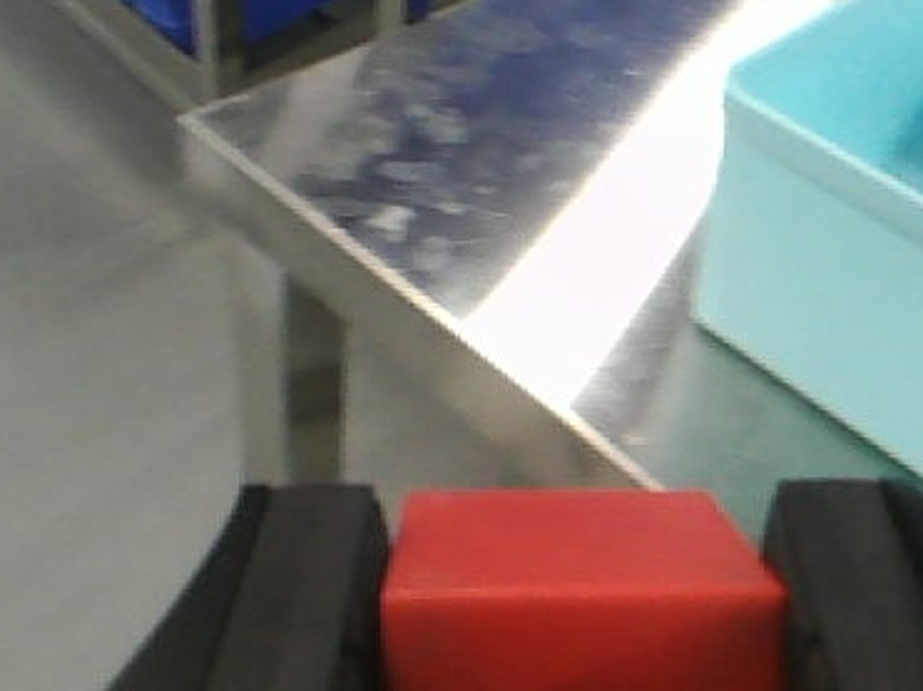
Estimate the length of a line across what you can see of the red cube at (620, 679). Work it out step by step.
Physical size ≈ 3.3 cm
Endpoints: (389, 679), (779, 679)
Size in the image = 779 − 389 = 390 px
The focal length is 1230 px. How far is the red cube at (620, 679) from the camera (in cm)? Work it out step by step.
Distance = focal length × physical size / size in the image = 1230 × 3.3 / 390 = 10.4 cm
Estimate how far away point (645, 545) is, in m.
0.114
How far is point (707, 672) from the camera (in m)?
0.105
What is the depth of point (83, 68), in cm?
174.5
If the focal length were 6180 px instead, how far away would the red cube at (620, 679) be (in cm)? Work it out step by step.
Distance = focal length × physical size / size in the image = 6180 × 3.3 / 390 = 52.3 cm
